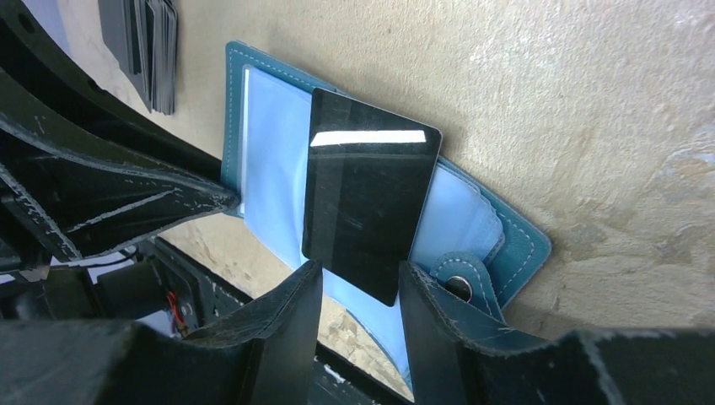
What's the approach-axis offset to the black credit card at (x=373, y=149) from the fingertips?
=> 1.1 in ahead.
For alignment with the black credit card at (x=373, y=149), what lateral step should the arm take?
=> My estimate is 0.2 in right.
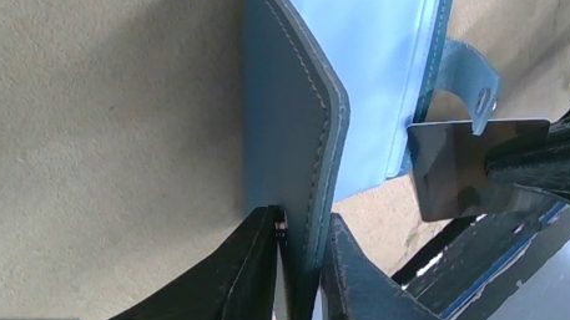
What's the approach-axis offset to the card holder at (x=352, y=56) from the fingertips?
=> 2.3 in ahead.
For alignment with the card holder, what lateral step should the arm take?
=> My estimate is 0.7 in right.
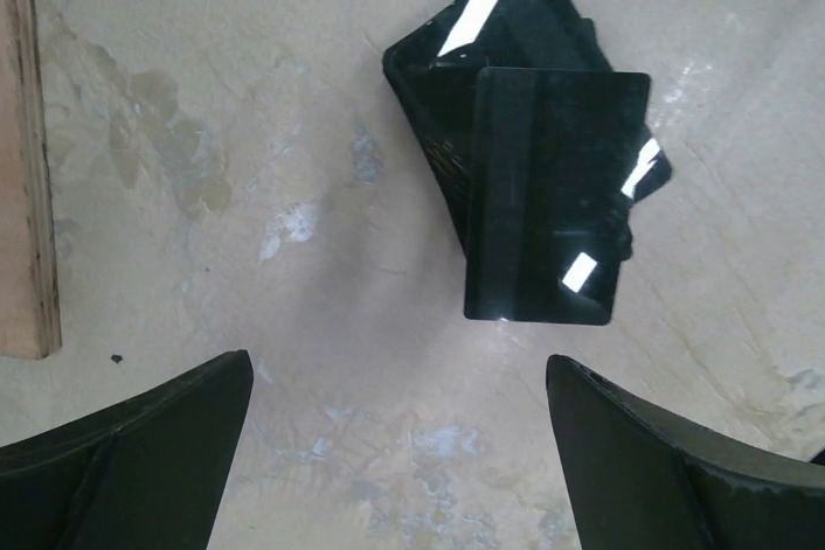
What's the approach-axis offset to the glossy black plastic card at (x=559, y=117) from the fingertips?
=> 2.5 in ahead.
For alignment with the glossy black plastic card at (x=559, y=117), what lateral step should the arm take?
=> My estimate is 2.0 in right.
